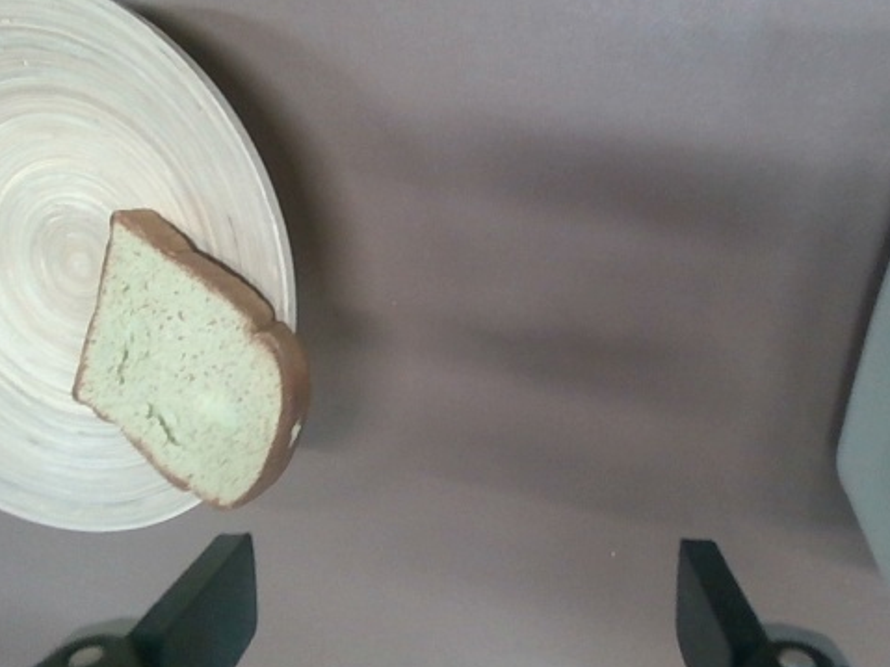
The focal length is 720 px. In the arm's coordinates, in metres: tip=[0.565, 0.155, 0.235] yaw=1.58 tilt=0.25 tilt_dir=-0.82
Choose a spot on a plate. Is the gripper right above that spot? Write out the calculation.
Plate: pixel (15, 218)
Where the gripper would land: (579, 282)
Offset right in the picture ≈ -0.339 m
Offset up in the picture ≈ 0.030 m
Picture right, in the arm's axes = (cos(yaw), sin(yaw)) = (cos(1.58), sin(1.58)) = (-0.009, 1.000)
Picture up, in the arm's axes = (-sin(yaw), cos(yaw)) = (-1.000, -0.009)
Move = offset right × picture right + offset up × picture up = -0.339 × (-0.009, 1.000) + 0.030 × (-1.000, -0.009) = (-0.027, -0.339) m
New position = tip + move = (0.565, 0.155) + (-0.027, -0.339) = (0.538, -0.184) m
Distance to move = √((-0.027)² + (-0.339)²) = 0.340 m
Lined up (within 0.02 m)? 0.340 ≥ 0.02, so no
